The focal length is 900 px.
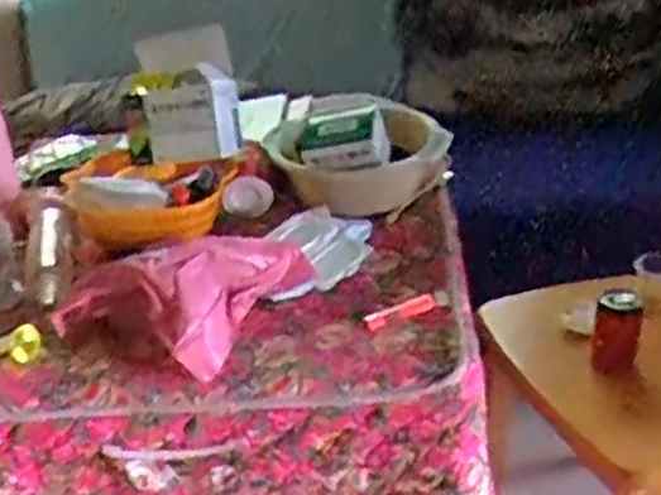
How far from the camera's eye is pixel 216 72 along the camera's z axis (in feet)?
3.641

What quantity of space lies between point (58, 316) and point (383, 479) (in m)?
0.390

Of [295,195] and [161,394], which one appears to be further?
[295,195]

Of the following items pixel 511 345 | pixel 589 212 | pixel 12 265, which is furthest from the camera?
pixel 589 212

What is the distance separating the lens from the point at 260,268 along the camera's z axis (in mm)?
971

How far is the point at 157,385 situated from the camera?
904mm

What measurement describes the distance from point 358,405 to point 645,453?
1.341ft

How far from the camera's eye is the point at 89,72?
6.591 ft

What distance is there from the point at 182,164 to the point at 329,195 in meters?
0.188

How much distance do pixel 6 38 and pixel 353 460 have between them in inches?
58.28

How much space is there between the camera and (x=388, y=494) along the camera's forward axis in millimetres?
979

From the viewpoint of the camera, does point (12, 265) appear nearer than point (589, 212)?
Yes

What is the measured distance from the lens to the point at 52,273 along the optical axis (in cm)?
104.1

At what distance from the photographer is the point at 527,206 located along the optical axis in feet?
4.645

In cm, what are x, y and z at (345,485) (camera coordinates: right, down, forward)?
(1.7, 26.1, 98.3)

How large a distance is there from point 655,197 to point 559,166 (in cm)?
14.2

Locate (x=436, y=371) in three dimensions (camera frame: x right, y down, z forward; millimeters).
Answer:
(105, 123, 892)

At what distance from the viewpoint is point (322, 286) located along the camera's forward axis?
38.87 inches

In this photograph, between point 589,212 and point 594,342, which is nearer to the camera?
point 594,342

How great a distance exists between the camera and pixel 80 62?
2014 mm

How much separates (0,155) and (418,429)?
0.605 metres

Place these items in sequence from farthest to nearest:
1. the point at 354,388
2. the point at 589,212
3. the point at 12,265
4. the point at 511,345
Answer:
the point at 589,212 > the point at 511,345 > the point at 12,265 > the point at 354,388

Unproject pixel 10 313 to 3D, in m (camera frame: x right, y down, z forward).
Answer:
(-0.383, 0.079, 1.055)
